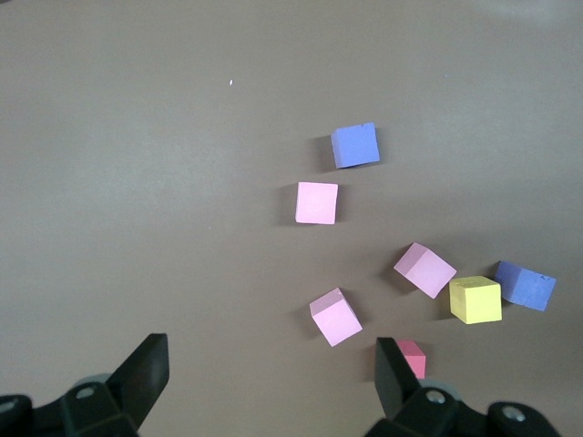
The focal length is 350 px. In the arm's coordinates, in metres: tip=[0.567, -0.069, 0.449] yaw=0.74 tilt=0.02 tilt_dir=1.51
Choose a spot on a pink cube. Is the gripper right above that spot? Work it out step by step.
Pink cube: pixel (332, 314)
Where the gripper would land: (284, 239)
Offset right in the picture ≈ 0.076 m
Offset up in the picture ≈ -0.117 m
Picture right, in the arm's axes = (cos(yaw), sin(yaw)) = (cos(0.74), sin(0.74)) = (0.738, 0.674)
Picture up, in the arm's axes = (-sin(yaw), cos(yaw)) = (-0.674, 0.738)
Move = offset right * picture right + offset up * picture up = 0.076 * (0.738, 0.674) + (-0.117) * (-0.674, 0.738) = (0.135, -0.035) m
New position = tip + move = (0.567, -0.069) + (0.135, -0.035) = (0.702, -0.104) m
Length of the move = sqrt(0.135^2 + (-0.035)^2) = 0.139 m
Lined up (within 0.02 m)? 0.139 >= 0.02, so no
